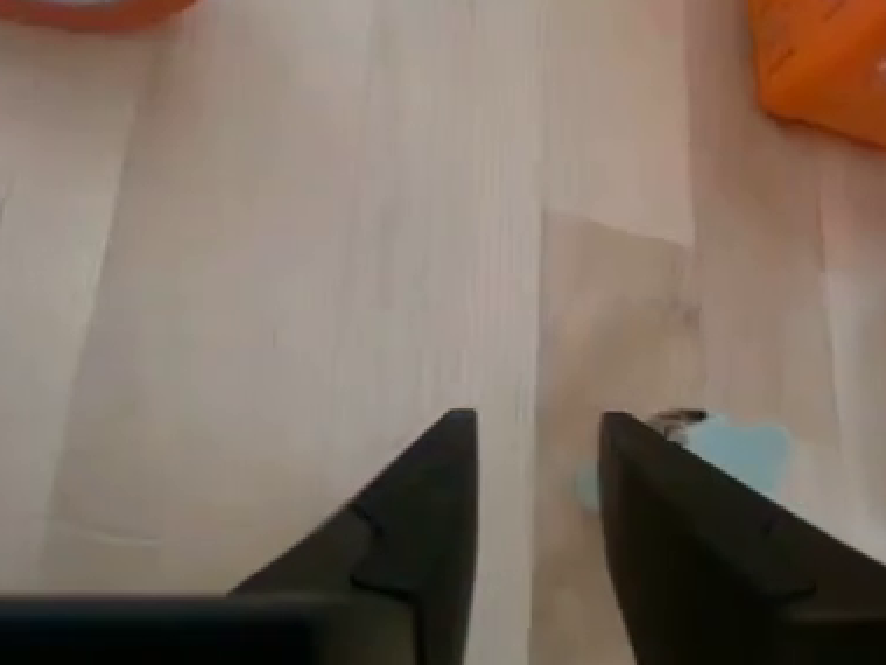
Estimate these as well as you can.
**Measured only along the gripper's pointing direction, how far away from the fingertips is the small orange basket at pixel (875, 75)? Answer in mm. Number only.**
116

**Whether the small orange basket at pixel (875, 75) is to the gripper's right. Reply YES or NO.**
YES

